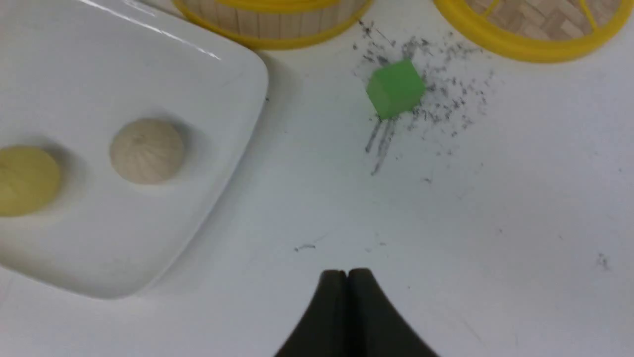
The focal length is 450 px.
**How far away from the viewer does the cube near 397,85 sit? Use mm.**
369 millimeters from the camera.

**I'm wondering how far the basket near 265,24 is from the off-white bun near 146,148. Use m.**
Around 0.143 meters.

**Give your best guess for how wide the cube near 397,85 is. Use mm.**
Around 45 millimeters, I'd say.

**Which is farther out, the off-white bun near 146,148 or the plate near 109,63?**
The plate is the more distant one.

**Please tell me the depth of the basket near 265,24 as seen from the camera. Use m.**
Approximately 0.375 meters.

